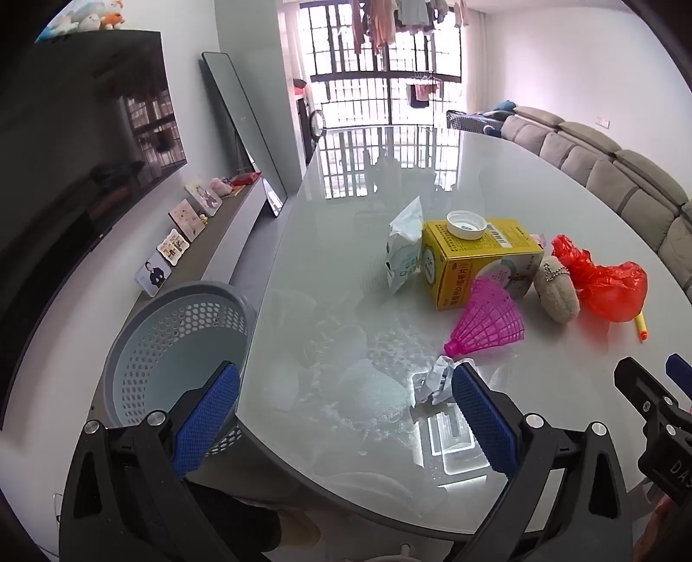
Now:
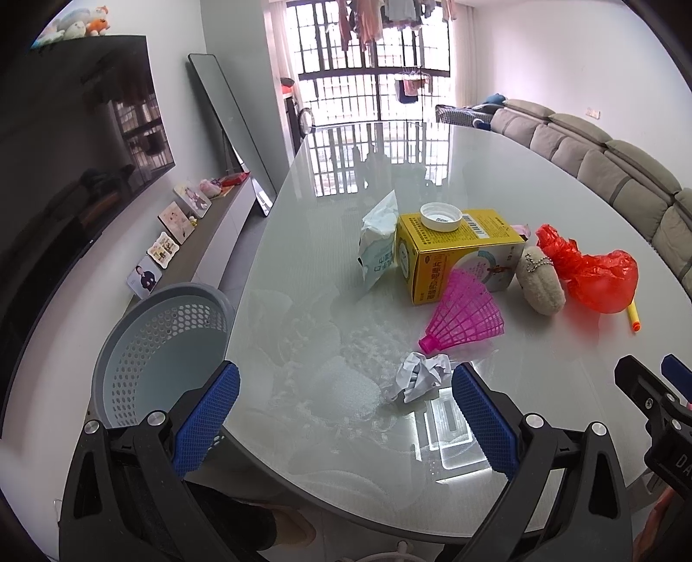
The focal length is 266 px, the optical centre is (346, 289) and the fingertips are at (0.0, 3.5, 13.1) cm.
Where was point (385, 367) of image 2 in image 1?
[411, 370]
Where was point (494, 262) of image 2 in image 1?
[514, 271]
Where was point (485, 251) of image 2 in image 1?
[507, 259]
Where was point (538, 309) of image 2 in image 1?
[554, 316]
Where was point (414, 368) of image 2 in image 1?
[443, 371]
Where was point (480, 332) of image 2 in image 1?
[503, 337]
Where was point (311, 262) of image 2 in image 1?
[333, 264]
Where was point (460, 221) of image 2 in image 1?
[484, 230]
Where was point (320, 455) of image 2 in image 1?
[347, 456]
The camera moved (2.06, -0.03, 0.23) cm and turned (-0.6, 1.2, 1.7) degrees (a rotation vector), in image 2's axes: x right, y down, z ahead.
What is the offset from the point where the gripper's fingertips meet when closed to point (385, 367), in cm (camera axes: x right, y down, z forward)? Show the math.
Same point in image 1: (411, 370)
Lens distortion: too large to triangulate
Depth by eye ≈ 21.6 cm
Right of the camera ≈ 3.3 cm
Down from the camera ≈ 6.6 cm
Offset = (right, down, depth) - fingertips = (3.3, 6.6, 21.6) - (0.0, 3.5, 13.1) = (3.3, 3.1, 8.5) cm
Between the fingers? no
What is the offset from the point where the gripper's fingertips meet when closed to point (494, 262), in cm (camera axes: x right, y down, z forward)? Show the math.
Same point in image 1: (514, 271)
Lens distortion: too large to triangulate
Depth by eye ≈ 23.0 cm
Right of the camera ≈ 14.5 cm
Down from the camera ≈ -2.7 cm
Offset = (right, down, depth) - fingertips = (14.5, -2.7, 23.0) - (0.0, 3.5, 13.1) = (14.5, -6.2, 9.9) cm
Between the fingers? no
